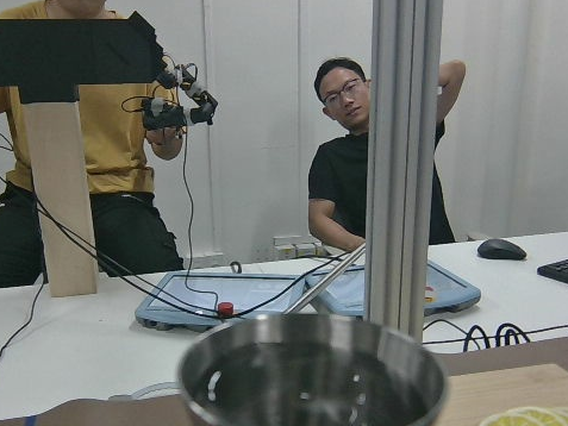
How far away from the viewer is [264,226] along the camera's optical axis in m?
2.627

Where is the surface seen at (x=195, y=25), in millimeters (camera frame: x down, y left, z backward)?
(-776, 366, -2315)

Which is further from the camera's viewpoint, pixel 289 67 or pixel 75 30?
pixel 289 67

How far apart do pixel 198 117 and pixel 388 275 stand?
672 millimetres

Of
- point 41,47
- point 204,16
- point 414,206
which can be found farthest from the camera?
point 204,16

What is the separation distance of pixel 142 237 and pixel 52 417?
0.887 metres

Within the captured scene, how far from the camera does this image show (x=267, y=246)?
2657 mm

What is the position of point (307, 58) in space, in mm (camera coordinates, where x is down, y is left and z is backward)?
(-682, -104, -2499)

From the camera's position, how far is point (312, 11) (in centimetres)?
245.9

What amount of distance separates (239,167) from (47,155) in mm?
1486

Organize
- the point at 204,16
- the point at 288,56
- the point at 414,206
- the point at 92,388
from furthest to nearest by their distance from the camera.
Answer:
1. the point at 288,56
2. the point at 204,16
3. the point at 92,388
4. the point at 414,206

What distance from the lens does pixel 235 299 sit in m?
1.028

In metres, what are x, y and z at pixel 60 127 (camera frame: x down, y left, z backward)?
(-0.164, 0.432, -1.054)

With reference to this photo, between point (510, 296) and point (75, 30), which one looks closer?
point (75, 30)

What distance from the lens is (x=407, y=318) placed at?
2.019 ft

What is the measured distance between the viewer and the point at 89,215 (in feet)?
3.710

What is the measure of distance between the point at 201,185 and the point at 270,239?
434 millimetres

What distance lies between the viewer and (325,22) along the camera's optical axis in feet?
8.160

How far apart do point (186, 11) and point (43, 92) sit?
1400 millimetres

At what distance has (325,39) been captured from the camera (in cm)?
250.5

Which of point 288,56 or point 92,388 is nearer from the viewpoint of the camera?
point 92,388

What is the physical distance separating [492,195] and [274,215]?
1027mm

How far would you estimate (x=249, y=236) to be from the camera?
2.614 m
